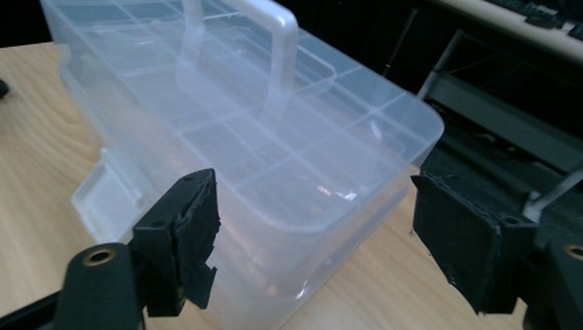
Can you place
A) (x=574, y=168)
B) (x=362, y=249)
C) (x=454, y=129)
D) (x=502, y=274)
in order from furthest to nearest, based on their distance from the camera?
(x=454, y=129), (x=574, y=168), (x=362, y=249), (x=502, y=274)

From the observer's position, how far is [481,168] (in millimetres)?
1673

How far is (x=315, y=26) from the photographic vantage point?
1.587 m

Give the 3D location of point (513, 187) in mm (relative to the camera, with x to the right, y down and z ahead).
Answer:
(1210, 123, 1612)

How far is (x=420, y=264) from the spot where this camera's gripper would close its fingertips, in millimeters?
295

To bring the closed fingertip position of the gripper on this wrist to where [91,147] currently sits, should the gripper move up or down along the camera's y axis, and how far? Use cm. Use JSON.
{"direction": "up", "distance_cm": 2.7}

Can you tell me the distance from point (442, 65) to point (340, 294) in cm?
148.8

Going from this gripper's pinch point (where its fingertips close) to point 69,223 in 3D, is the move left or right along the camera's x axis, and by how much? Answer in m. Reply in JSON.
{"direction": "left", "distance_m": 0.224}

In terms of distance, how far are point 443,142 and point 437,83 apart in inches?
15.53

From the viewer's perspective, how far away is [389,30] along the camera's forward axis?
6.309ft

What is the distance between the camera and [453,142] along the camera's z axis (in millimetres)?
1799

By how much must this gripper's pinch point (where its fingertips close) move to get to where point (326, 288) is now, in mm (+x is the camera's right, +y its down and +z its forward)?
(27, 118, 189)

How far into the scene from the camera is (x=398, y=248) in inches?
14.04

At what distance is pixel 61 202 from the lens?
0.990 ft

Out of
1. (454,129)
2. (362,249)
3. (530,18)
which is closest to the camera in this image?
(362,249)

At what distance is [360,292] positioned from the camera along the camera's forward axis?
306 mm

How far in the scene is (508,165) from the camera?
174.9cm

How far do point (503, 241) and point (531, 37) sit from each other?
3.845ft

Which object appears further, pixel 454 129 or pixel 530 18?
pixel 454 129

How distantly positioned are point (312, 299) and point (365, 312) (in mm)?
54

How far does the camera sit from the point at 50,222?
0.286 metres

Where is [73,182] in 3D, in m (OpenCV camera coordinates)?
(-0.235, 0.019, 0.321)

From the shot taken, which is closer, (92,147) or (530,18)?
(92,147)

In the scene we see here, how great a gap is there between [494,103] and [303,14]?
1.036 m

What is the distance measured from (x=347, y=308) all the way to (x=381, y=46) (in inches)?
80.37

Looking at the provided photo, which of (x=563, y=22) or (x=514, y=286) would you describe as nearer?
(x=514, y=286)

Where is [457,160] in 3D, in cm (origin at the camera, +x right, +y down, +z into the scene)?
(93.8, -2.7, 167.9)
